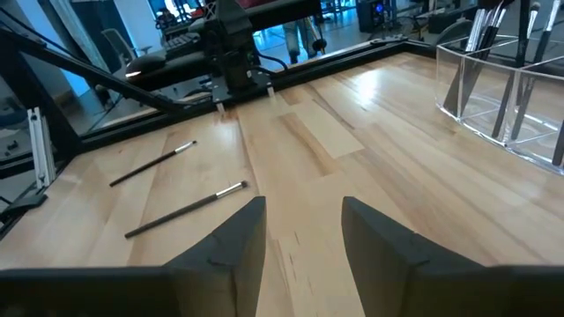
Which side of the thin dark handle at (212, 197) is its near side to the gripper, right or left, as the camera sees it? right
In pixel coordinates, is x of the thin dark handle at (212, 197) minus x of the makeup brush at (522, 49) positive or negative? negative
